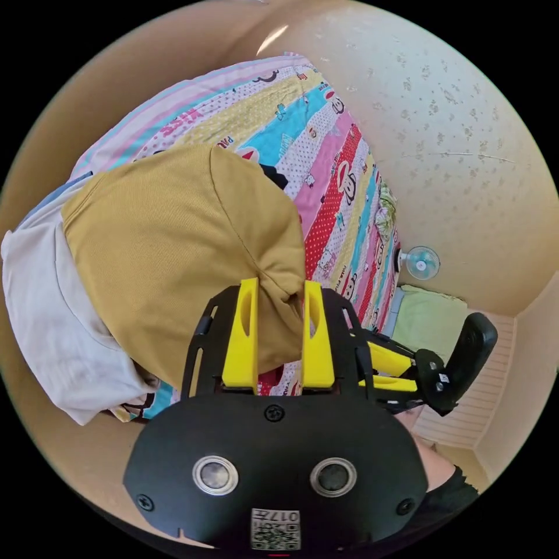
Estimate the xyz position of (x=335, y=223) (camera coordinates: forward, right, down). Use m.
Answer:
(0.630, 0.222, -0.254)

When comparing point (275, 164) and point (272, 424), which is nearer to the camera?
point (272, 424)

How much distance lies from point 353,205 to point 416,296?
2107mm

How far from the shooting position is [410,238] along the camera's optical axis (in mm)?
1329

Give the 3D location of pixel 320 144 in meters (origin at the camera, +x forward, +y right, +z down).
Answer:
(0.511, 0.161, -0.576)

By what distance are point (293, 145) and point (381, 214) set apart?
2.729 feet

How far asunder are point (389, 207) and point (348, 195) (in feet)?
1.782

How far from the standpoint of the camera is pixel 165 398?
0.911ft

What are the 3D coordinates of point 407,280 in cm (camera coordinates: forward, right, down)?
(201.5, 186.8, -7.0)

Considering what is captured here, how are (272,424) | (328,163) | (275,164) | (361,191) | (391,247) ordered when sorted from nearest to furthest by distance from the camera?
(272,424) → (275,164) → (328,163) → (361,191) → (391,247)

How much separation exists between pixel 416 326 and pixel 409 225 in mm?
1474

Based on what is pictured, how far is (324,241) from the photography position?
596 mm

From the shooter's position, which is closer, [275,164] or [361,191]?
[275,164]

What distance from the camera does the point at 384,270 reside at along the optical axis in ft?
3.922

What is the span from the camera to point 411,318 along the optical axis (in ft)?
6.193

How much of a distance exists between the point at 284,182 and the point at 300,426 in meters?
0.359

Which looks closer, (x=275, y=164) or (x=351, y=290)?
(x=275, y=164)

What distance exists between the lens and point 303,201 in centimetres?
49.2

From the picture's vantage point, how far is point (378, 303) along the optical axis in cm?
120.8

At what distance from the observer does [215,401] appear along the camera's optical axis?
48 mm

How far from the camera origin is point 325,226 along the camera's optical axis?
0.592 metres

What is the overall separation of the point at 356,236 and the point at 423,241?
1.173 m

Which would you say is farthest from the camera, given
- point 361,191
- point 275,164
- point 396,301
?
point 396,301
